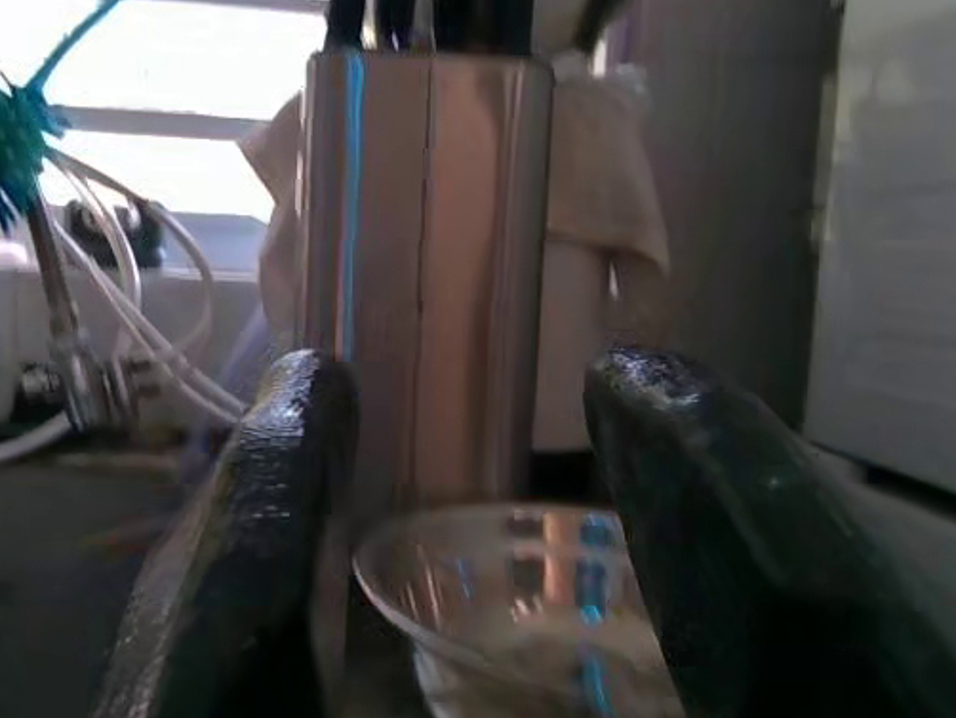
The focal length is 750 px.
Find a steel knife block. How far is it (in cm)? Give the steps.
Location: (423, 170)
Edges: (299, 285), (538, 298)
Size in the image = √((538 - 299)² + (298 - 285)²) = 239 px
True size ≈ 10.6 cm
Depth = focal length × true size / size in the image = 750 × 10.6 / 239 = 33.3 cm
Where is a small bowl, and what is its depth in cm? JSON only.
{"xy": [517, 602], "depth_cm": 27.3}
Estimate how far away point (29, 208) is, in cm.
41.9
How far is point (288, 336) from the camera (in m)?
0.465
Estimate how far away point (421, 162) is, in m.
0.313
